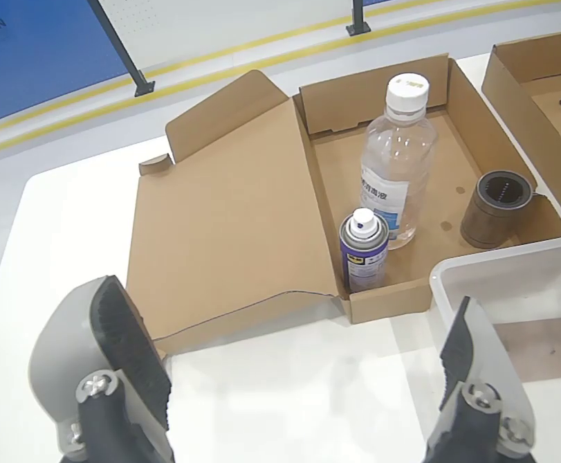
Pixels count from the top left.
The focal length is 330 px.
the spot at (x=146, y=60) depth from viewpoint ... 2.40 m
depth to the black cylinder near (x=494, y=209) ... 0.31 m
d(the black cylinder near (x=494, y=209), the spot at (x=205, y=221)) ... 0.32 m
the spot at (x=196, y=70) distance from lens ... 2.43 m
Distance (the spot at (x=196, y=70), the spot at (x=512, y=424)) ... 2.69 m
